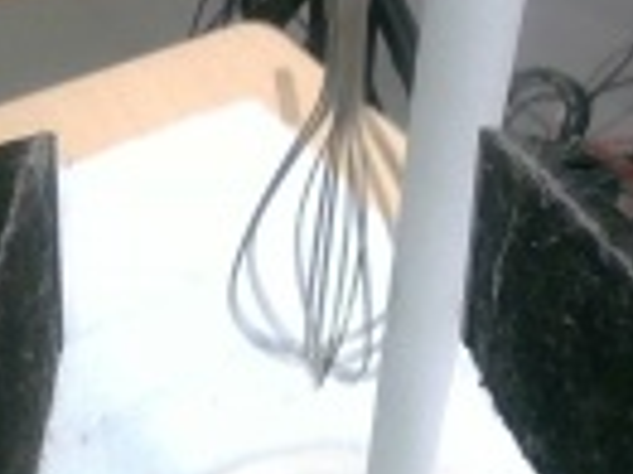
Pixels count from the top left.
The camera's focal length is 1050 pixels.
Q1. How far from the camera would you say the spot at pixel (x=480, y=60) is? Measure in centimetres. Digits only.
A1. 20.9

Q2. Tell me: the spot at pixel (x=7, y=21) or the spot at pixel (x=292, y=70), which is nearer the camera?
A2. spot at pixel (x=292, y=70)

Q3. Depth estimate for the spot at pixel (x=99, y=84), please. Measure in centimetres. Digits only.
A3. 71.3

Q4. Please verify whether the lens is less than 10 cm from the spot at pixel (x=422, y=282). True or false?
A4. false

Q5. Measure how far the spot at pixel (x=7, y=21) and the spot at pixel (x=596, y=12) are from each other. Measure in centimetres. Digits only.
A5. 108.1

